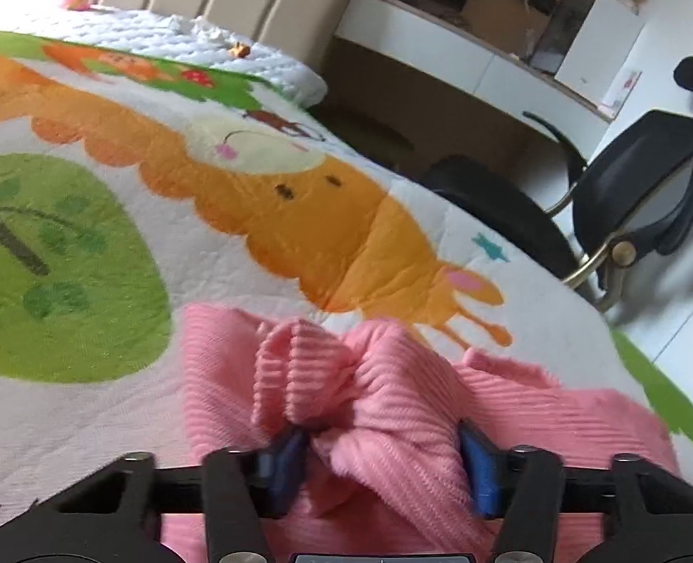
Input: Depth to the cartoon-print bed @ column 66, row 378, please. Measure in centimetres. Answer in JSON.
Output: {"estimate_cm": 15.8}
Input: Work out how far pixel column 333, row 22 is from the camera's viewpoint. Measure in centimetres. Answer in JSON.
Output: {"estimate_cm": 116.6}
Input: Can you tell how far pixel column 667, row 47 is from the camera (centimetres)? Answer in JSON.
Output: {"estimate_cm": 105.6}
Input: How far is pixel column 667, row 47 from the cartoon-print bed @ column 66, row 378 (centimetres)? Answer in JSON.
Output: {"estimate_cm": 160.1}
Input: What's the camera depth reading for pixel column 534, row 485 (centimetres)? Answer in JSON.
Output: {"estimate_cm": 7.8}
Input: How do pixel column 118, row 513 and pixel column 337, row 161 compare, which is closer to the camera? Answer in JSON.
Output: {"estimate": "pixel column 118, row 513"}
